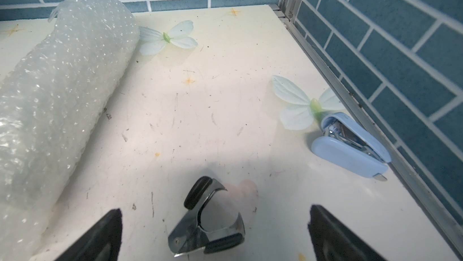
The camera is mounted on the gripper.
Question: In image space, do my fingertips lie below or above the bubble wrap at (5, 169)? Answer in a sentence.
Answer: The fingertips appear below the bubble wrap at (5, 169) in the picture.

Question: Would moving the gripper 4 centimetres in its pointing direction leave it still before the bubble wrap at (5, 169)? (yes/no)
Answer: no

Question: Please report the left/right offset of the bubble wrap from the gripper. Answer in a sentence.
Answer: Lining my fingers up with the bubble wrap takes a sideways move of 13 centimetres left.

